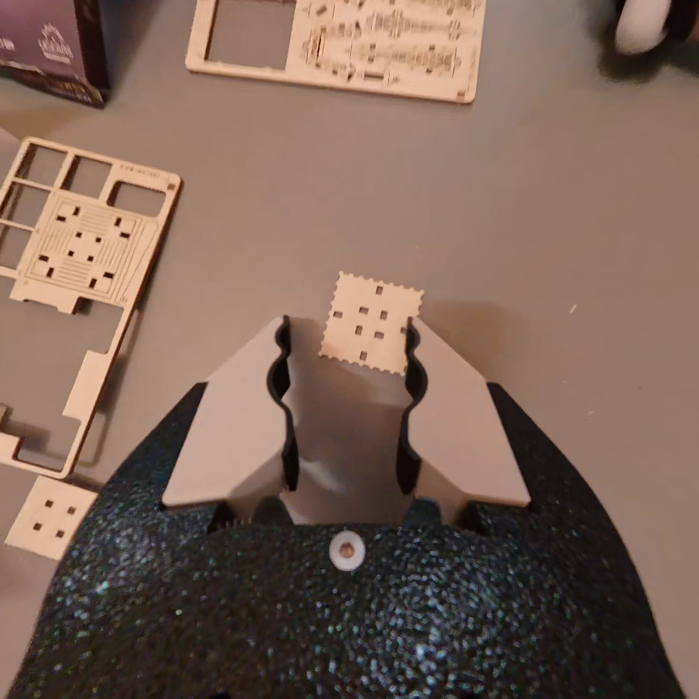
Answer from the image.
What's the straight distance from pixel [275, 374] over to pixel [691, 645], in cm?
23.7
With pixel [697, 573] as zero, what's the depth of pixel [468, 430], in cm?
-6.8
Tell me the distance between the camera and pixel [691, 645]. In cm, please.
14.2
